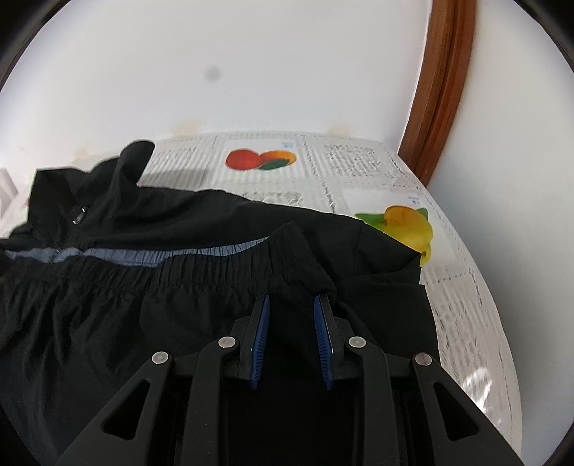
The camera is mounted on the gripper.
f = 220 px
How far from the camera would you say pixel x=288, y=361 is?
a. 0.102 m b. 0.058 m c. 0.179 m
a

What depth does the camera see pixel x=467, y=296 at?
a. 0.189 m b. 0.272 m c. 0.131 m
c

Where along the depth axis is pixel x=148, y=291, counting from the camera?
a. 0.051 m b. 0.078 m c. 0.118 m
c

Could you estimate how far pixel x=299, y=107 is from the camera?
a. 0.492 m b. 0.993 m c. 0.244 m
c

